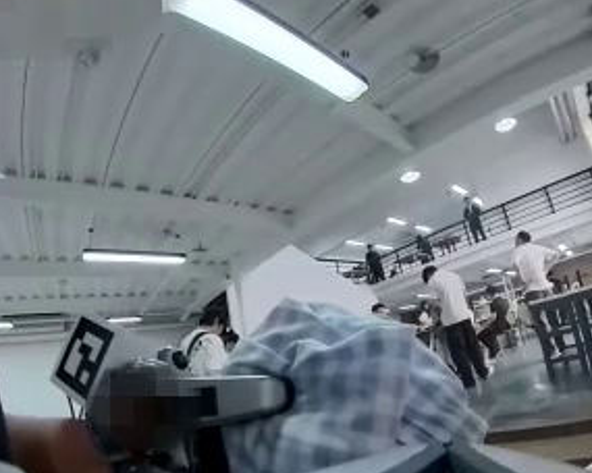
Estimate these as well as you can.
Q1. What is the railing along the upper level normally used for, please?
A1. Keeping people from falling

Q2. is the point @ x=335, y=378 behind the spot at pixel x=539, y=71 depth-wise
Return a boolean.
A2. False

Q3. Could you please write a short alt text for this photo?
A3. A gripper is near a crumpled plaid cloth in a large indoor hall with people in the background.

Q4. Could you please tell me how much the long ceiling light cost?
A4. Sorry, the photo can't show its price.

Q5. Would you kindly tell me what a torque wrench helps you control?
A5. How tightly a bolt is turned

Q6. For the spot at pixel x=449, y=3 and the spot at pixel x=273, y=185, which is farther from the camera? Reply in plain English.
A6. Between the spot at pixel x=273, y=185 and the spot at pixel x=449, y=3, the one that lies farther from the camera is the spot at pixel x=273, y=185.

